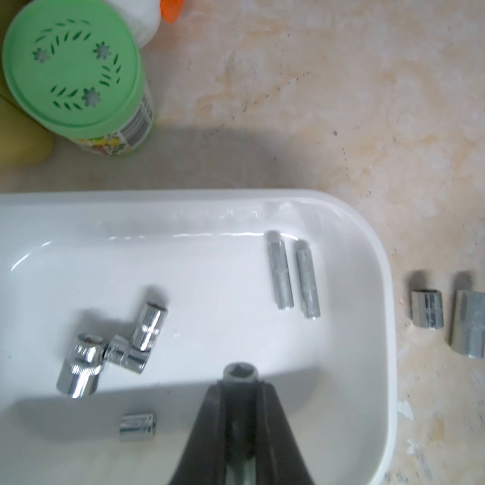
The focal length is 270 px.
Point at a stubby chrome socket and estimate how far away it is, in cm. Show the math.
Position in the image: (83, 364)
Endpoints: (64, 360), (100, 371)
Size in pixels = sqrt((100 - 64)^2 + (371 - 360)^2) = 38 px
Real size: about 2.2 cm
Depth = focal length * real size / size in pixels = 270 * 2.2 / 38 = 15.6 cm
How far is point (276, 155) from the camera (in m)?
0.206
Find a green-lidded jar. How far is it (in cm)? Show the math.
Position in the image: (70, 56)
Endpoints: (12, 93), (141, 61)
Size in pixels = sqrt((141 - 12)^2 + (93 - 61)^2) = 133 px
Real size: about 6.6 cm
Depth = focal length * real size / size in pixels = 270 * 6.6 / 133 = 13.4 cm
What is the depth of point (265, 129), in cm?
20.5
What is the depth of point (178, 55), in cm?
19.9
